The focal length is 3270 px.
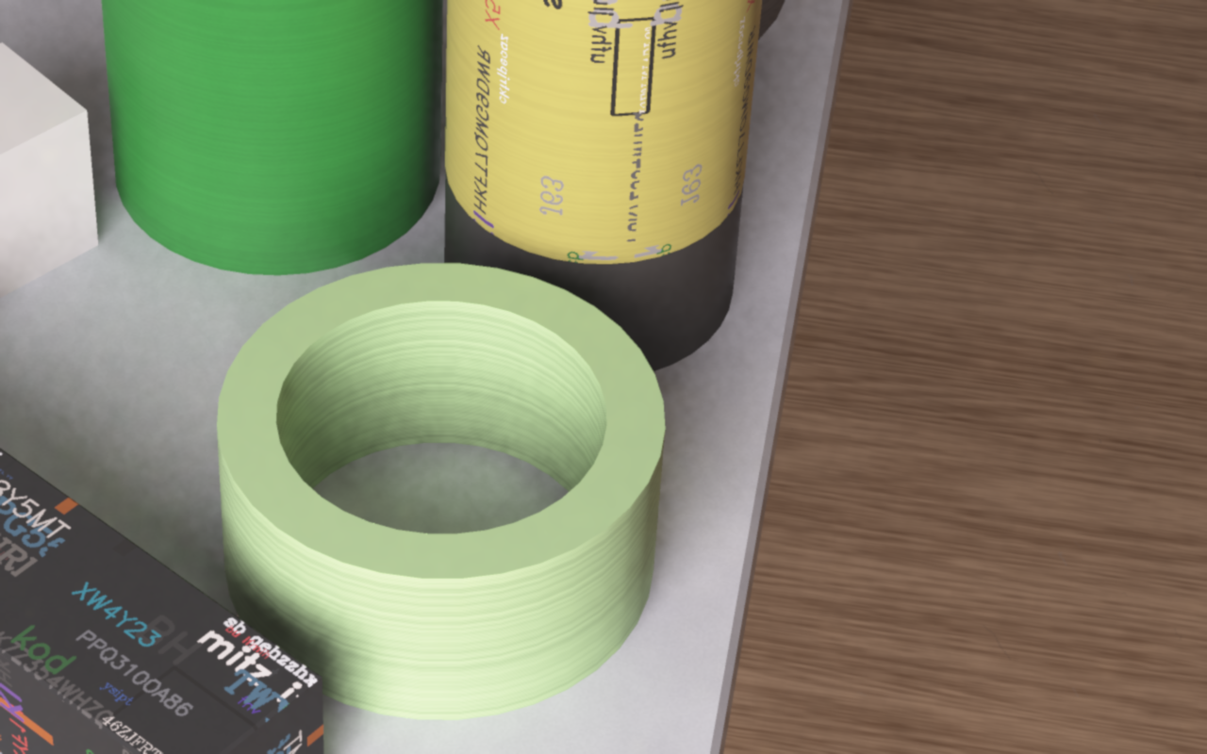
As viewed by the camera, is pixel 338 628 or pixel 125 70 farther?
pixel 125 70

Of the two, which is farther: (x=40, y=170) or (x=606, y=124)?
(x=40, y=170)

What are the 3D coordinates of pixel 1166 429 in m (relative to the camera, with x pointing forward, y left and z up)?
(1.690, -0.291, -0.027)

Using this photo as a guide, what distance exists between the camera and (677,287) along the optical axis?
816 mm

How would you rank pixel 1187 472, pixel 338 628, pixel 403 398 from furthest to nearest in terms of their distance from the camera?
pixel 1187 472
pixel 403 398
pixel 338 628

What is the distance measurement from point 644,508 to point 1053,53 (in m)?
1.216

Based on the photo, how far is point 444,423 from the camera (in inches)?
31.77

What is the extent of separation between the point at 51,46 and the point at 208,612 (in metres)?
0.256

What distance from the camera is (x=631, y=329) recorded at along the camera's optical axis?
2.688 ft

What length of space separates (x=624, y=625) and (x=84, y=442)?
146 millimetres

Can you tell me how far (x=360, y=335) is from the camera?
77.8 cm

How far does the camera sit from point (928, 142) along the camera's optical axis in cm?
184.8

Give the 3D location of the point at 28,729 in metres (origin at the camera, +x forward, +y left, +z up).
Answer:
(0.718, 0.126, -0.078)

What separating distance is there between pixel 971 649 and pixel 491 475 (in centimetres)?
80.5

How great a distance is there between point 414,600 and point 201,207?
0.541 feet

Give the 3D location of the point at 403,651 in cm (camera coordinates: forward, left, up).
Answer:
(73.2, 4.5, -6.2)

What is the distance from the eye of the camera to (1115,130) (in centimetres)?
186.3

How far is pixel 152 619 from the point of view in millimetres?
714

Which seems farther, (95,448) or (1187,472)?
(1187,472)

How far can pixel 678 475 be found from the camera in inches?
31.78

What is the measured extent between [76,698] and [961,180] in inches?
46.62

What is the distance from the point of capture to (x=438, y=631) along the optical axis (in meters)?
0.727

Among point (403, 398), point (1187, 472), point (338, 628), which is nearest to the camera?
point (338, 628)
